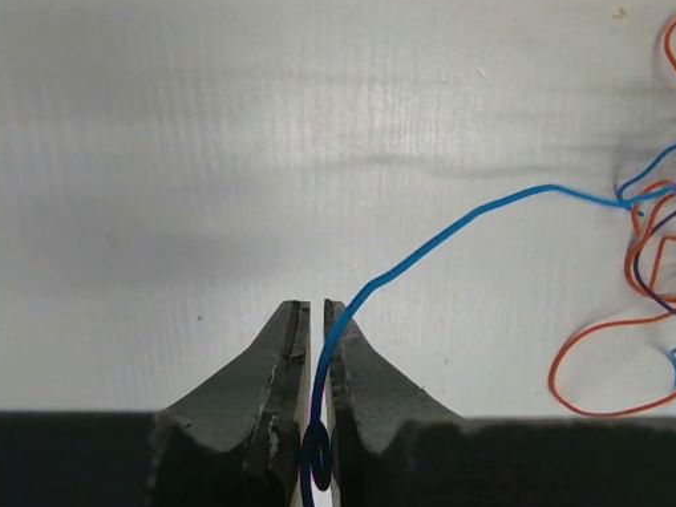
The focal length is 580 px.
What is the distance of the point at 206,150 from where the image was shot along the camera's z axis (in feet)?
0.64

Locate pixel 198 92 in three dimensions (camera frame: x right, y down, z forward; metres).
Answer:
(-0.046, -0.054, 0.189)

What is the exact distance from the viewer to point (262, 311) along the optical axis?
0.21 metres

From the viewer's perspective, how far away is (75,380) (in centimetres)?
20.4

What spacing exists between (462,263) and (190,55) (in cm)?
12.5

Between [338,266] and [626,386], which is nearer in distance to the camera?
[338,266]

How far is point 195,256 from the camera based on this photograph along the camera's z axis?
0.20 meters

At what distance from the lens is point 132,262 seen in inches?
7.80

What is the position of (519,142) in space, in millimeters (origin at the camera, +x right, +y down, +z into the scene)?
(68, -42, 218)

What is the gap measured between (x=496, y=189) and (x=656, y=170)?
0.07 m

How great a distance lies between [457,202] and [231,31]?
0.332ft

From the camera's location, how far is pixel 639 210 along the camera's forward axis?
236mm

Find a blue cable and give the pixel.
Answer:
(442, 238)

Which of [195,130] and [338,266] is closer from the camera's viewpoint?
[195,130]

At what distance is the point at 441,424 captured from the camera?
34 mm

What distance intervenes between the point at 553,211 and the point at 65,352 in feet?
0.62

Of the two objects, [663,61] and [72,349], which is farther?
[663,61]

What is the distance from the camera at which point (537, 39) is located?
20.9cm
